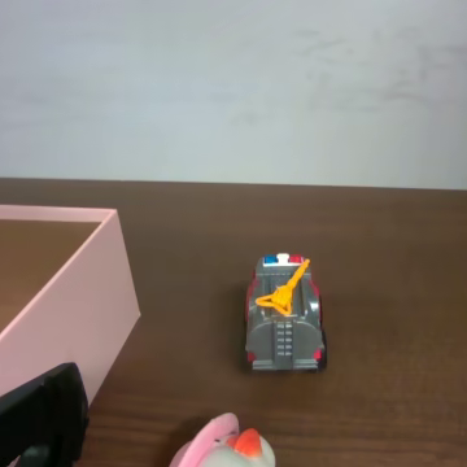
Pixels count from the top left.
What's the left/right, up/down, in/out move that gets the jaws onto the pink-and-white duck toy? 3.5 cm to the left, then 12.5 cm down, then 8.3 cm forward
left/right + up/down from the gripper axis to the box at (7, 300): 24.7 cm to the left, then 13.6 cm down
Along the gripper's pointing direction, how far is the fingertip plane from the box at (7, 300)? 23.5 cm
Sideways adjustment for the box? 24.7 cm to the left
